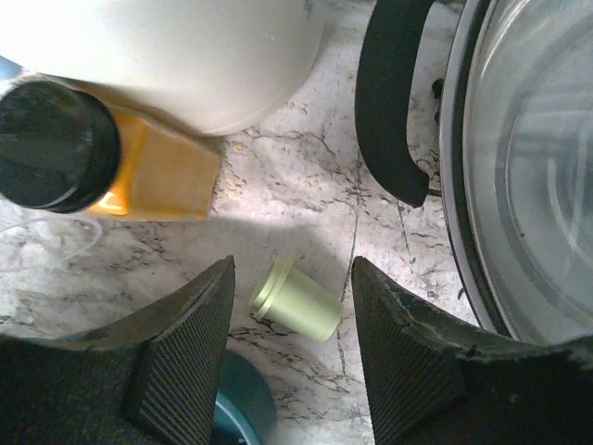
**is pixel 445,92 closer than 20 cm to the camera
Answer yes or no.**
Yes

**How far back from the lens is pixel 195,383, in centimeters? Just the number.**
9.1

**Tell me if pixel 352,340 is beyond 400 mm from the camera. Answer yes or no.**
No

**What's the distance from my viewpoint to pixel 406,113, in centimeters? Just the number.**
11.9

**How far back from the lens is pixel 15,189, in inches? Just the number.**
4.6

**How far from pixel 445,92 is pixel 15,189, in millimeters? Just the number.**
144

